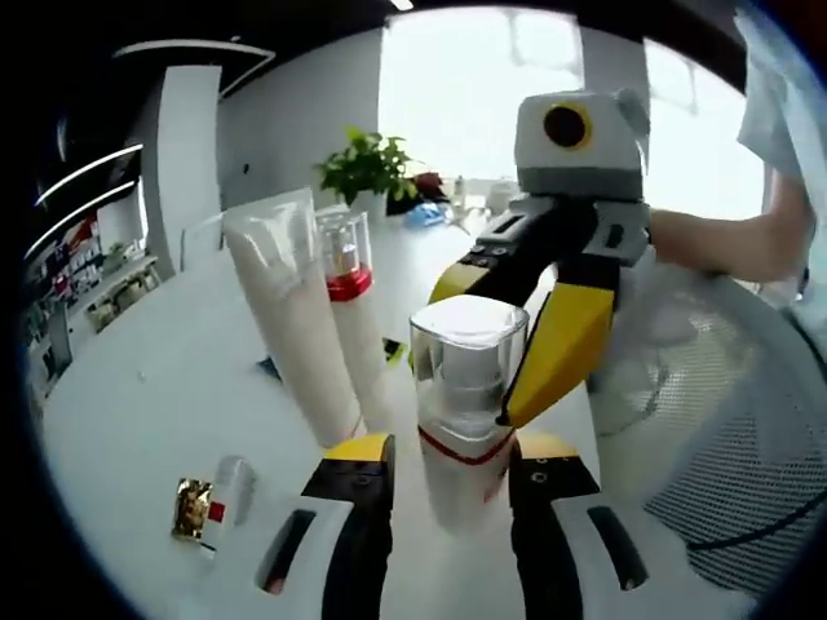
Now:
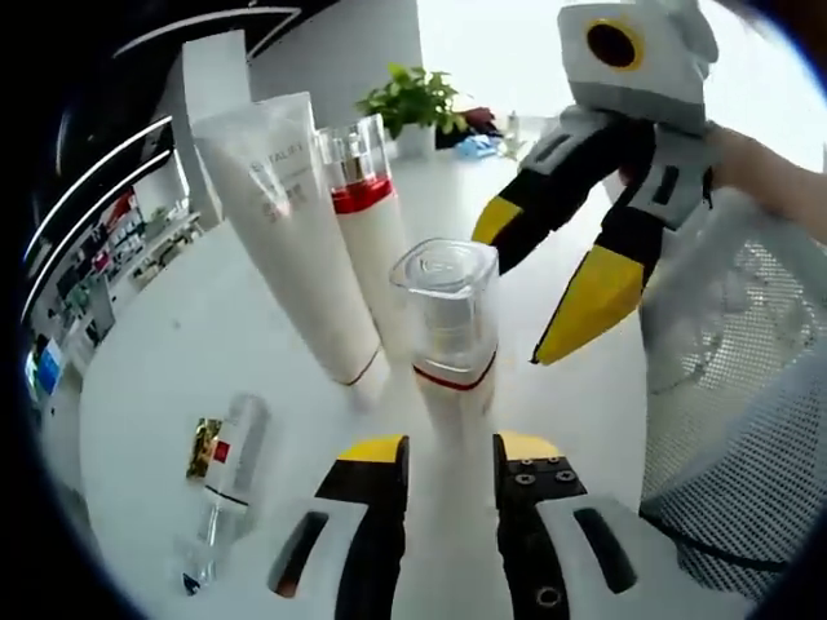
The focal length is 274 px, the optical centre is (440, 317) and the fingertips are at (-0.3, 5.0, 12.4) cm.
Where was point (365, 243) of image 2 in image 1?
[351, 327]
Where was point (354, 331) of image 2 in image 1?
[342, 403]
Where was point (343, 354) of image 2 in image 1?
[333, 424]
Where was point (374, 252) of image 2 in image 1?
[357, 335]
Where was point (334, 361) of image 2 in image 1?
[326, 430]
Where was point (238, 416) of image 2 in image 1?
[229, 478]
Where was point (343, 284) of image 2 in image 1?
[334, 362]
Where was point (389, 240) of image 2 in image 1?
[369, 325]
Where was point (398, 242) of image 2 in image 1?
[376, 326]
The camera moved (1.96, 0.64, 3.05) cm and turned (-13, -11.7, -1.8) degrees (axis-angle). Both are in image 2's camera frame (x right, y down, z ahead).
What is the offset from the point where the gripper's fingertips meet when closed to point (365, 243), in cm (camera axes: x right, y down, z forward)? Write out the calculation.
In image 1: (351, 327)
Lens distortion: small
Corrected for the turn = (351, 327) rotated by (13, 11.7, 1.8) degrees = (410, 263)
Disparity in x = 410 - 365 = 45 px
Pixels from centre = 410 - 440 = -30 px
Depth = (focal length * move right - pixels from centre * move ahead) / disparity = (274 * 1.96 - (-30) * 3.05) / 45 = (537.04 - (-91.5)) / 45 = 628.54 / 45 = 14.0 cm
Right of the camera ≈ -4.1 cm
Down from the camera ≈ -4.0 cm
Offset = (right, down, depth) - fingertips = (-4.1, -4.0, 14.0) - (-0.3, 5.0, 12.4) = (-3.8, -9.0, 1.6) cm
Would the fingertips close on that exact spot? no
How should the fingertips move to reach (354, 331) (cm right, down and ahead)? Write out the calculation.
In image 1: (342, 403)
Lens distortion: too large to triangulate
Depth by eye ≈ 14.5 cm
Right of the camera ≈ -4.7 cm
Down from the camera ≈ 0.7 cm
Offset = (right, down, depth) - fingertips = (-4.7, 0.7, 14.5) - (-0.3, 5.0, 12.4) = (-4.4, -4.3, 2.1) cm
Would the fingertips close on that exact spot? no
